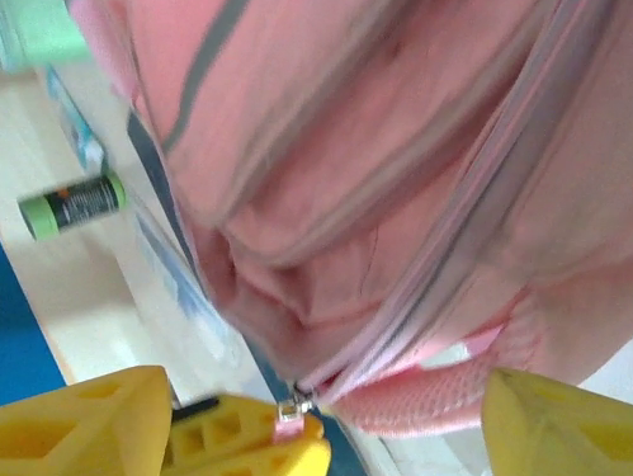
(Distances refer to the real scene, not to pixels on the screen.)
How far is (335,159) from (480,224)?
2.78 inches

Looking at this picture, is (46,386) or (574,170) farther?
(46,386)

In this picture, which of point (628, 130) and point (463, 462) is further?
point (463, 462)

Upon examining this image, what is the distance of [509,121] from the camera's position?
0.092 meters

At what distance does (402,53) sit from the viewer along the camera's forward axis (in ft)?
0.437

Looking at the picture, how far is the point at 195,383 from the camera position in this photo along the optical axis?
0.686 meters

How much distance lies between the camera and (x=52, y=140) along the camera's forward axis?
78.5 cm

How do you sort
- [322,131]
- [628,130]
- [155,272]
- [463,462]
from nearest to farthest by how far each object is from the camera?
[628,130]
[322,131]
[463,462]
[155,272]

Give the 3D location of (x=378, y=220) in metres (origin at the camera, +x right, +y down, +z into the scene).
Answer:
(0.020, -0.006, 0.163)

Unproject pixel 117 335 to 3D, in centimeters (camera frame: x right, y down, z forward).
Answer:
(-32.2, 15.7, 81.4)

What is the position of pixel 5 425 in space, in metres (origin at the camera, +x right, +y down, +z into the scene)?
(-0.044, 0.027, 0.072)

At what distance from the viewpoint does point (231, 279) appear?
25.0 cm

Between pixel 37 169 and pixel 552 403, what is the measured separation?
0.847 m

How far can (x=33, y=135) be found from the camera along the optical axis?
77.1 centimetres

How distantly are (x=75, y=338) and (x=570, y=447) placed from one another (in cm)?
83.1

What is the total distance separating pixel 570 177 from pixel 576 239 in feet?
0.043

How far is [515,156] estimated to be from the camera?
0.094m

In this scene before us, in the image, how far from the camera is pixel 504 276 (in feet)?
0.347

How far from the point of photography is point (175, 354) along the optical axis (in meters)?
0.713

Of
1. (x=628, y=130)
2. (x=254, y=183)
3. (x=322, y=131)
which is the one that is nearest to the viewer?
(x=628, y=130)

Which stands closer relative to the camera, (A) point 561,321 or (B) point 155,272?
(A) point 561,321

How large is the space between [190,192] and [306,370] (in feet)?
0.382

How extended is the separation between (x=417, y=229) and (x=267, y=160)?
0.064 metres
